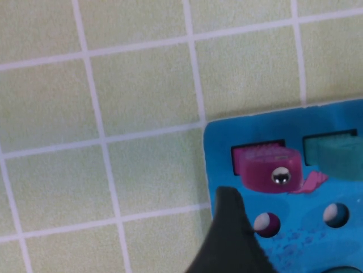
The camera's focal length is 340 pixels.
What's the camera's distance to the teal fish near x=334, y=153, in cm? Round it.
13 cm
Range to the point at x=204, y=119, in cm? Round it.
16 cm
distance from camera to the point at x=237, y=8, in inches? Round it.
6 in
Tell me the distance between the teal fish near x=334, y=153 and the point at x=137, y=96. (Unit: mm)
88 mm
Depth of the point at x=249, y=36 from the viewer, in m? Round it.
0.16 m
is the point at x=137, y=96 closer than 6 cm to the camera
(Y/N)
N
